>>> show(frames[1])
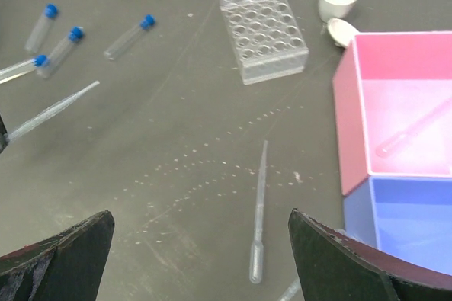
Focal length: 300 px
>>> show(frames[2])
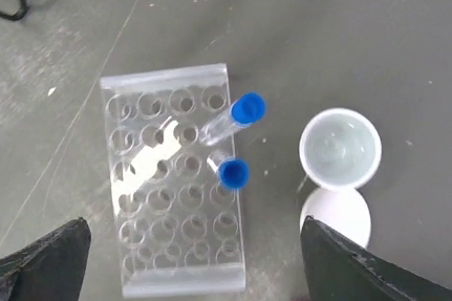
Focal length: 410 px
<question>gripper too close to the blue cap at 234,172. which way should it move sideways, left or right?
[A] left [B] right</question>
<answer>A</answer>
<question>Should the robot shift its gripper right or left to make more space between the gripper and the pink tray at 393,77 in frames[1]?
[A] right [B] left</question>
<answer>B</answer>
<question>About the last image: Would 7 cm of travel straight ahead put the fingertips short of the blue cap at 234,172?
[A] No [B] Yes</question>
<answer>A</answer>
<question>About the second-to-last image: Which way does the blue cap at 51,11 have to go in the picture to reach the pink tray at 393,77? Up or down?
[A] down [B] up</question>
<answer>A</answer>
